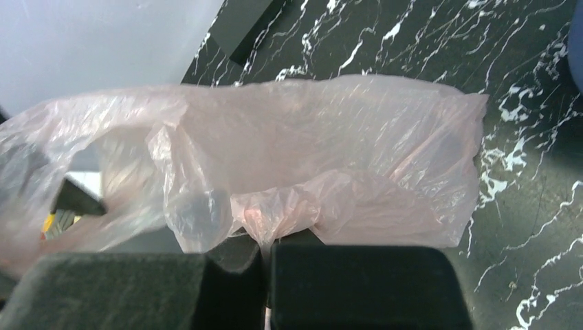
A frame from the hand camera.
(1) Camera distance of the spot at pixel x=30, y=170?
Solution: 201 millimetres or so.
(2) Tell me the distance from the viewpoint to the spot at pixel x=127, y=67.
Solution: Its depth is about 631 millimetres.
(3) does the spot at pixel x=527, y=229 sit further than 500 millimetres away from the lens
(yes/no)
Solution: no
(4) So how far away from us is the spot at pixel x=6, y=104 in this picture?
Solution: Approximately 533 millimetres.
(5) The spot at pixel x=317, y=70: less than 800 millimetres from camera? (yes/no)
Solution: yes
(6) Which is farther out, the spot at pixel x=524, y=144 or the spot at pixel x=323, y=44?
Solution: The spot at pixel x=323, y=44, it's more distant.
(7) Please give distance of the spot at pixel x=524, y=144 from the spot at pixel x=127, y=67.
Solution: Straight line: 707 millimetres.
